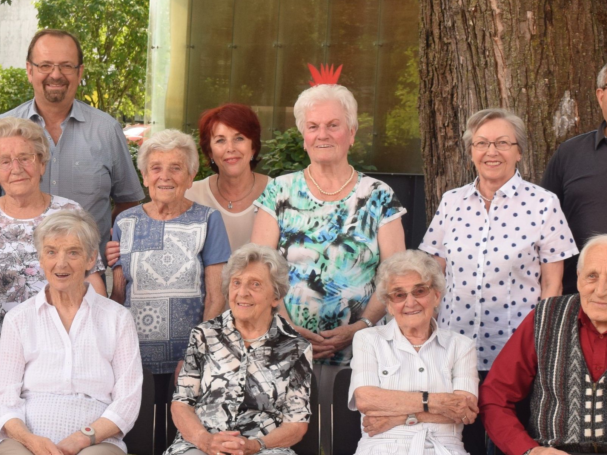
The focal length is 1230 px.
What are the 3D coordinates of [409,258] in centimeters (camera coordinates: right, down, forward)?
(36, 11, 429)

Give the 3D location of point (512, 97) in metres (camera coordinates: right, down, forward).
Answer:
(0.87, -0.55, 5.34)

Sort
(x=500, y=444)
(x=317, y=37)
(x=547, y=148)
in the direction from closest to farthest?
(x=500, y=444), (x=547, y=148), (x=317, y=37)

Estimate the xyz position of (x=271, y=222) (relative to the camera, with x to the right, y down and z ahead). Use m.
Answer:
(-0.12, -0.02, 4.62)

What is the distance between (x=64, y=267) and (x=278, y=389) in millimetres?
862

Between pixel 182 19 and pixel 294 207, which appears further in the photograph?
pixel 182 19

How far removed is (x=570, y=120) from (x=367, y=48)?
8543mm

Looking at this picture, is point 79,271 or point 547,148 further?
point 547,148

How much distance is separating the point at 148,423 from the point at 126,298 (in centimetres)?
48

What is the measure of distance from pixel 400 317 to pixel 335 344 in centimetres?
39

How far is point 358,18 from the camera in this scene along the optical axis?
13.8 metres

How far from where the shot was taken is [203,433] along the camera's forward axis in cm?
419

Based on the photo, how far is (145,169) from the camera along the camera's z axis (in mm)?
4663

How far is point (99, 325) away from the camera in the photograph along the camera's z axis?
433cm

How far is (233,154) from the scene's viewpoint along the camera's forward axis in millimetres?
4890

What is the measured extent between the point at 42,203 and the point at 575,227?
2027mm

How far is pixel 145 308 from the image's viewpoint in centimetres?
463

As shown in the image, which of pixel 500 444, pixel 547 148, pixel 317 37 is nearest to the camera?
pixel 500 444

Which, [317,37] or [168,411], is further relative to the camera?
[317,37]

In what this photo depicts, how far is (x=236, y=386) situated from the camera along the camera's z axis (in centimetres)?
426

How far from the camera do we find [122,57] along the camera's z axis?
26983mm

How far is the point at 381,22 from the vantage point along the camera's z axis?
44.6 ft

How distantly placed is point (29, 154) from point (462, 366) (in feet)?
5.71
